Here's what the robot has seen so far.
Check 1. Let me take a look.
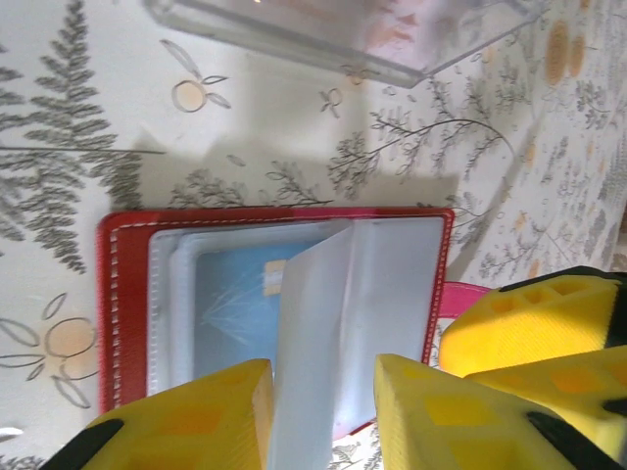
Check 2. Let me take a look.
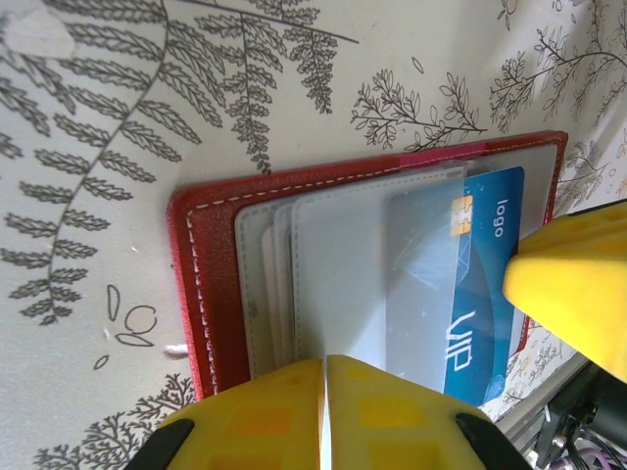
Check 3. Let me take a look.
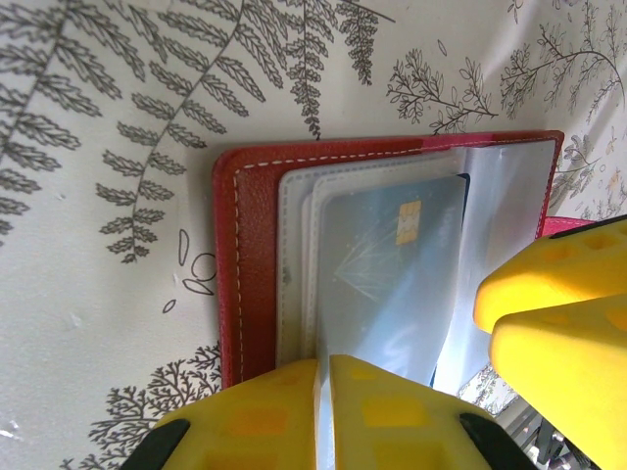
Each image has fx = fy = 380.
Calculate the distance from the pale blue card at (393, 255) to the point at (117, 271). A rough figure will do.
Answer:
Roughly 7 centimeters
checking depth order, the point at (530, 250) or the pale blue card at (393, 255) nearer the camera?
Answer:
The pale blue card at (393, 255)
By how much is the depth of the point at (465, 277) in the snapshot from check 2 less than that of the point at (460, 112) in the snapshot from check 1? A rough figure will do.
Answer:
7 centimeters
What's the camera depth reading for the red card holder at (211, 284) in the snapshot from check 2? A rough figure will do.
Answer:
Roughly 7 centimeters
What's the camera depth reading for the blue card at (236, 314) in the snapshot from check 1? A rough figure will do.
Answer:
Roughly 11 centimeters
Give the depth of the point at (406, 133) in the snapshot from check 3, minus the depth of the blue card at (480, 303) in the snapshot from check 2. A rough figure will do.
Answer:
-2 centimeters
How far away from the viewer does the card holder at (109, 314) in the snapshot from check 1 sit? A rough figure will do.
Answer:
Roughly 9 centimeters
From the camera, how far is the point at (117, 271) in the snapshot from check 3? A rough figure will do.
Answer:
Roughly 7 centimeters
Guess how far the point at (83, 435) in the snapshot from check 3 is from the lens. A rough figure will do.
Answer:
Roughly 7 centimeters
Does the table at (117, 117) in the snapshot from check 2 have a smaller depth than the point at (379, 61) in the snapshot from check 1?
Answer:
Yes
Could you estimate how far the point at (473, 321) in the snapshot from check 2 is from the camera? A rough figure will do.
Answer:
Roughly 13 centimeters
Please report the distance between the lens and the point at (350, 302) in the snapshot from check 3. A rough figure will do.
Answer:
Roughly 10 centimeters
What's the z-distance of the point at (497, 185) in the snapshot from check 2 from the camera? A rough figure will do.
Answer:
Roughly 11 centimeters
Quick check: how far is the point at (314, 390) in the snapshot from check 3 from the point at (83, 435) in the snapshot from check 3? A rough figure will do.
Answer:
Roughly 4 centimeters
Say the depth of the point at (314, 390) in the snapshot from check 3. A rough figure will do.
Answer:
Roughly 7 centimeters
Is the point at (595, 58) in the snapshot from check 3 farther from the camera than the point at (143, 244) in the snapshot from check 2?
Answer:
Yes
